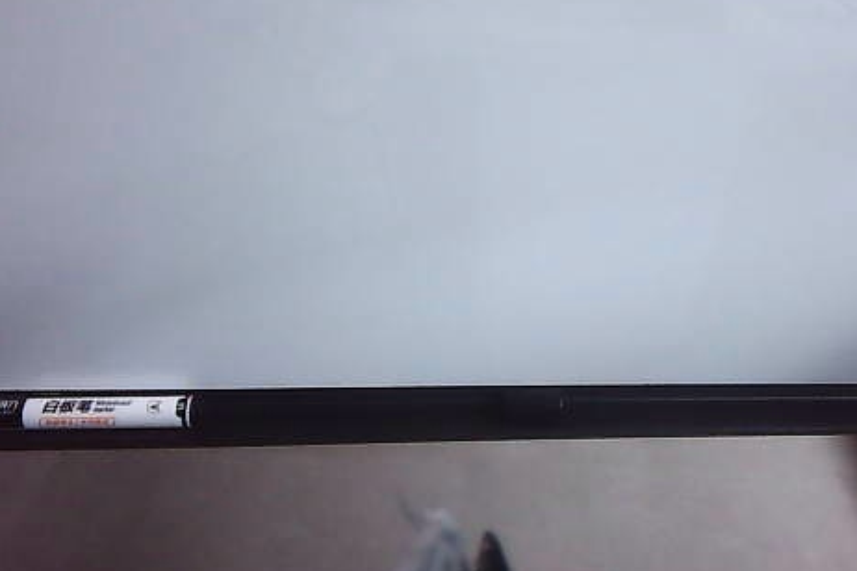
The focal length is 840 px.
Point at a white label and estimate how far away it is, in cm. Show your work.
Position in the image: (45, 412)
Edges: (23, 411), (182, 411)
Span in pixels = 182 - 23 = 159 px
Real span ≈ 7.3 cm
Depth = focal length × real span / span in pixels = 840 × 7.3 / 159 = 38.6 cm
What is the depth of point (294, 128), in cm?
36.8
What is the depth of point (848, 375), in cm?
49.5
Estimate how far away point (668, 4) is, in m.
0.364
